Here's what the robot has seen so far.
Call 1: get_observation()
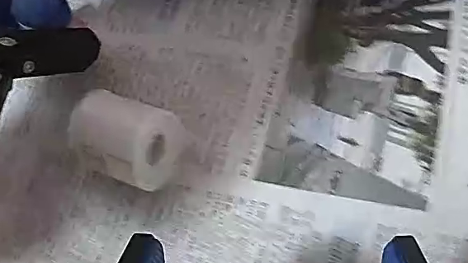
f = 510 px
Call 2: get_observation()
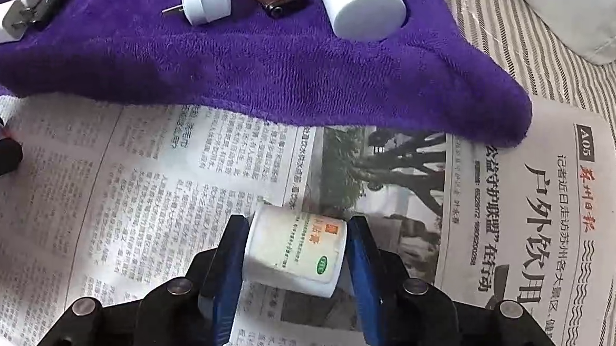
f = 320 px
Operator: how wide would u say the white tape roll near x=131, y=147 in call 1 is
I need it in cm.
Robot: Approximately 2.8 centimetres.
